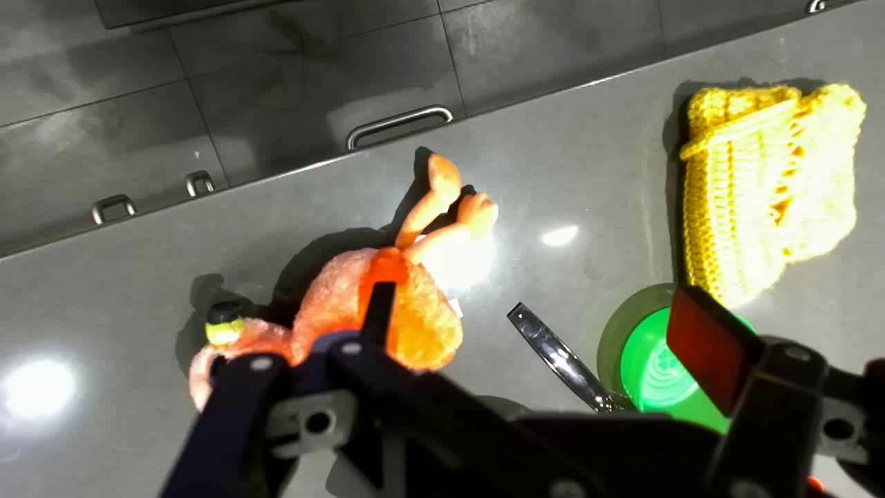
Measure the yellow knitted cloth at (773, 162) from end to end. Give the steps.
Actual span ≈ 15.1 cm
Endpoints: (771, 88), (777, 278)
Span in the image = √((777 − 771)² + (278 − 88)²) = 190 px
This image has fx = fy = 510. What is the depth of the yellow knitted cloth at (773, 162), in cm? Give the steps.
Distance from the camera = focal length × actual span ÷ span in the image = 510 × 15.1 ÷ 190 = 40.5 cm
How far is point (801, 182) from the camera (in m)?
0.400
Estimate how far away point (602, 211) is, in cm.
41.1
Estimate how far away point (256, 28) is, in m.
1.129
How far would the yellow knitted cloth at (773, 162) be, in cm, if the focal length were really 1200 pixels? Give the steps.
Distance from the camera = focal length × actual span ÷ span in the image = 1200 × 15.1 ÷ 190 = 95.4 cm
